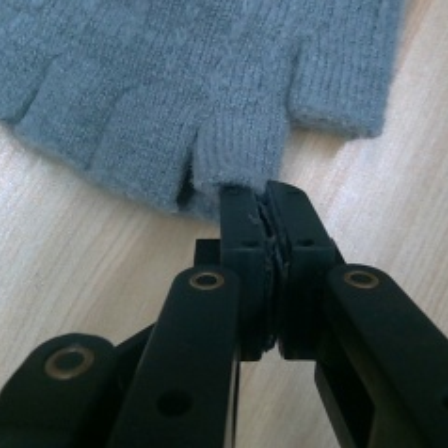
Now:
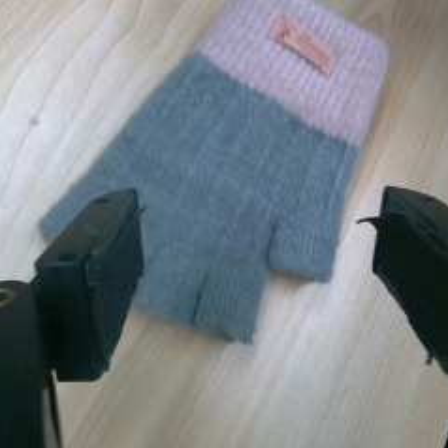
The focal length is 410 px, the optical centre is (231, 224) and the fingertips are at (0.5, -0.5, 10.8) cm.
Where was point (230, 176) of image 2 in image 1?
out of view
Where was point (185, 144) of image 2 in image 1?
out of view
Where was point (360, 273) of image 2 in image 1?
[418, 129]
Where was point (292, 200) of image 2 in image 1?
[323, 10]
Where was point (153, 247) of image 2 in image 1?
[109, 95]
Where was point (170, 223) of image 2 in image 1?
[131, 55]
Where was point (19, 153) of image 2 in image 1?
out of view
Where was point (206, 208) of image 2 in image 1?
[185, 26]
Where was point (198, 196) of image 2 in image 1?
[172, 8]
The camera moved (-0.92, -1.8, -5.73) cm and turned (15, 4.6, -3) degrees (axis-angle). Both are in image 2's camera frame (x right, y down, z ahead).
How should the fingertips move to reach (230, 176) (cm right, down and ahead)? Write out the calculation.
In image 1: out of view, so can't triangulate
Estimated depth ~ 18.9 cm
Right of the camera = (x - centre x) * depth / focal length = (230 - 231) * 18.9 / 410 = 0.0 cm
Down from the camera = (y - centre y) * depth / focal length = (176 - 224) * 18.9 / 410 = -2.2 cm
Offset = (right, down, depth) - fingertips = (0.0, -2.2, 18.9) - (0.5, -0.5, 10.8) = (-0.5, -1.7, 8.1) cm
Between the fingers? no
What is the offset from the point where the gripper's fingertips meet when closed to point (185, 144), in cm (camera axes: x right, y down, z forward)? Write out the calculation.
In image 1: out of view, so can't triangulate
Estimated depth ~ 18.7 cm
Right of the camera = (x - centre x) * depth / focal length = (185 - 231) * 18.7 / 410 = -2.1 cm
Down from the camera = (y - centre y) * depth / focal length = (144 - 224) * 18.7 / 410 = -3.6 cm
Offset = (right, down, depth) - fingertips = (-2.1, -3.6, 18.7) - (0.5, -0.5, 10.8) = (-2.6, -3.1, 7.9) cm
Between the fingers? no
